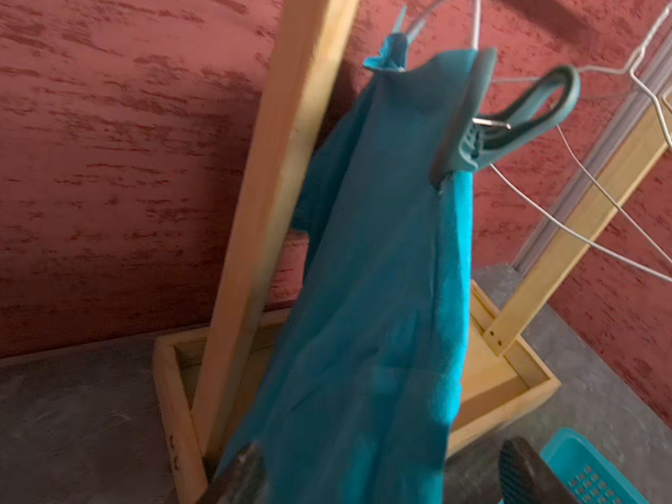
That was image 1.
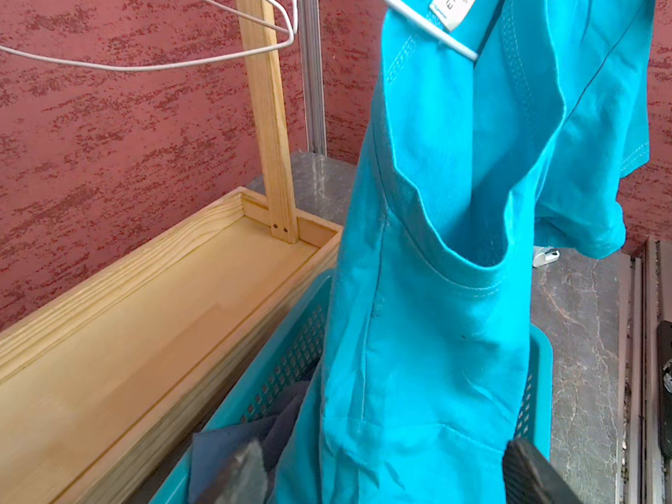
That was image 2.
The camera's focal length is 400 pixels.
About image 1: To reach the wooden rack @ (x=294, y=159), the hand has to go left.
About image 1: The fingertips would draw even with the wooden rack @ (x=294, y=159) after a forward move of 149 mm.
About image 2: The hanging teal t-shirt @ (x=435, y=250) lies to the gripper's right.
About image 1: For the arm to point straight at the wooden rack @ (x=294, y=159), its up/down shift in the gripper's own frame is 24 mm up.
